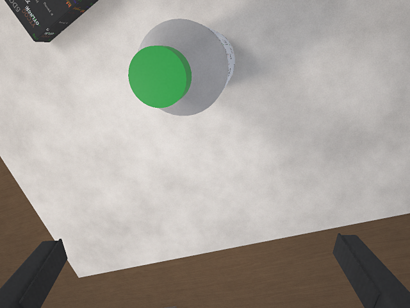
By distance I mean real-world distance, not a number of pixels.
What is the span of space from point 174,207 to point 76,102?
6.91 inches

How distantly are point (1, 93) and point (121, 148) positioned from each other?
16.1 centimetres

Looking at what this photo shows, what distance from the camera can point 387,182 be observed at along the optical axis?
0.973 feet

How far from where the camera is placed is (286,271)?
126.1 cm

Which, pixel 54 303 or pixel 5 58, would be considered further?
pixel 54 303

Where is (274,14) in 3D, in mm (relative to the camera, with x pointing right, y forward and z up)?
(66, 255, 132)

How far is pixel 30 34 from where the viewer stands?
275mm

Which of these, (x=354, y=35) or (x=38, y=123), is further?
(x=38, y=123)

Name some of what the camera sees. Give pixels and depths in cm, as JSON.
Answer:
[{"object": "bottle", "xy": [172, 70], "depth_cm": 13.1}]

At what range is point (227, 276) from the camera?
4.360ft

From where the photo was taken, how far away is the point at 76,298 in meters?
1.568

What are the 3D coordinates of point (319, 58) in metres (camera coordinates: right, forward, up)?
(0.112, 0.262, 0.093)

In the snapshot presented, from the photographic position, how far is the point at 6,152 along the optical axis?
1.190 feet

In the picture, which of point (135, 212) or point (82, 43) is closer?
point (82, 43)

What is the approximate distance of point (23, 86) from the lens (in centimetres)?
32.3

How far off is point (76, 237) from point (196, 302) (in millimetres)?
1236

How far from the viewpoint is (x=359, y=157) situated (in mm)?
291

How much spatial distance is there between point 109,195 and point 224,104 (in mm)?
198
